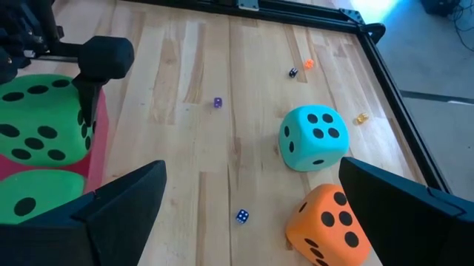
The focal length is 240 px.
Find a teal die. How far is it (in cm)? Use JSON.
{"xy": [313, 129], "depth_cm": 34.3}
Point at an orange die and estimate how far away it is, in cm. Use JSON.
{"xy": [324, 233], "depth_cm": 26.8}
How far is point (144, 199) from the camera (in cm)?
8.6
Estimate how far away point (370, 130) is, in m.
0.47
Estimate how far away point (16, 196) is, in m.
0.23
